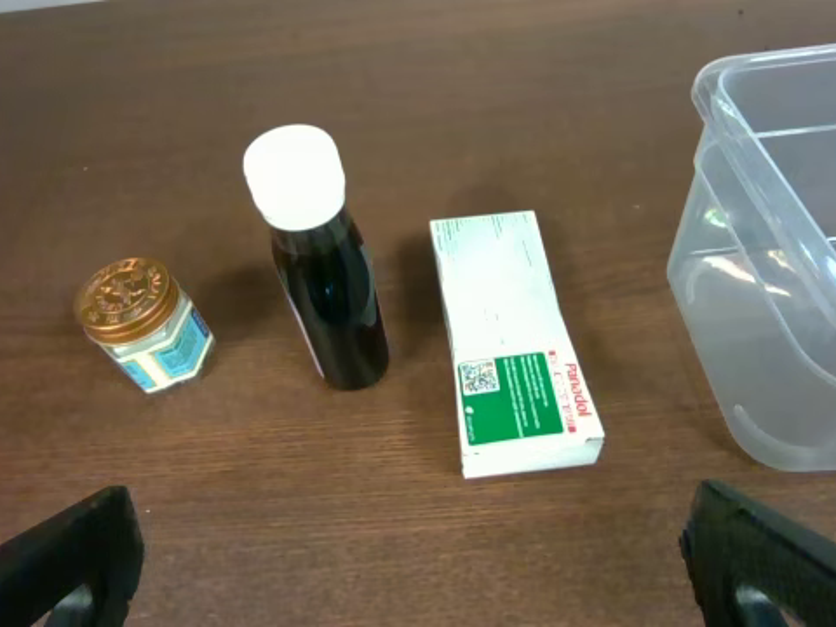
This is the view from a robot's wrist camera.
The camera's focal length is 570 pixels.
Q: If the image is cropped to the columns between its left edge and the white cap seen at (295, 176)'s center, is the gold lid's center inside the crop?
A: yes
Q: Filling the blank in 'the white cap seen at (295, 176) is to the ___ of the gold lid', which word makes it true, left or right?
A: right
